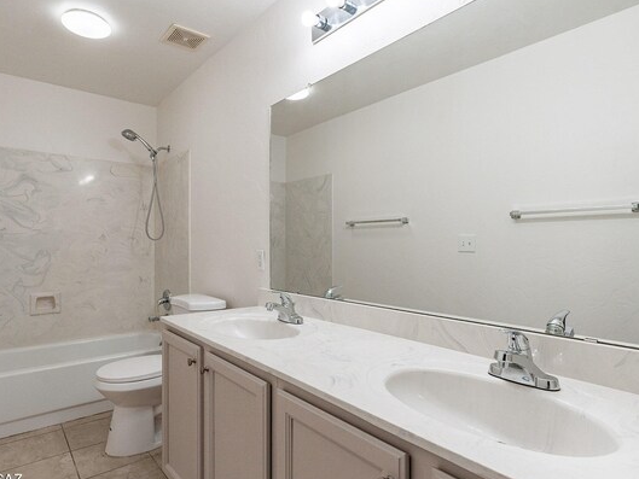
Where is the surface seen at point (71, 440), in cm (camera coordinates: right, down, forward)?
(-151, 123, 214)

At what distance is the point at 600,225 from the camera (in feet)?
2.96

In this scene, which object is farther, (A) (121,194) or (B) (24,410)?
(A) (121,194)

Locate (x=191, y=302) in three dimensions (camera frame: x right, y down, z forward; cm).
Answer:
(-76, 37, 211)

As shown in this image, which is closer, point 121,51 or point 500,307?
point 500,307

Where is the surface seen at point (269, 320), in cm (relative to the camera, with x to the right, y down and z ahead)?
(-23, 37, 163)

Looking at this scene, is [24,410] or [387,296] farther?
[24,410]

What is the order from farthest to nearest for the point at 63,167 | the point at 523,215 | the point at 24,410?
the point at 63,167 > the point at 24,410 > the point at 523,215

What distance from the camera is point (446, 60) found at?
1227 millimetres

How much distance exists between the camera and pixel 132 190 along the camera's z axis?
320 cm

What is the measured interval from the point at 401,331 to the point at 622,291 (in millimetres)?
621

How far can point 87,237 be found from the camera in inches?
116

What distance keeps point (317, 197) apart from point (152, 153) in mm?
2127

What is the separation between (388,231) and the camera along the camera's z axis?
4.58ft

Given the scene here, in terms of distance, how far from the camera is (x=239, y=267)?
214 cm

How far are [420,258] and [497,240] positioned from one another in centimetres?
27

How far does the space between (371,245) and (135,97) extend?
2.71 meters

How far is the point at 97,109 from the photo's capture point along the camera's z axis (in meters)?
3.00

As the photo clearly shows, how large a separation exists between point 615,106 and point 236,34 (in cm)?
199

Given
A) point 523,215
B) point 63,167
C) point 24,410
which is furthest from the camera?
point 63,167

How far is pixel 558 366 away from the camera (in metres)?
0.94

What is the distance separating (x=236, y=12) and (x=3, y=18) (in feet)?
4.28

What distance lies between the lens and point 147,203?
3.29 metres
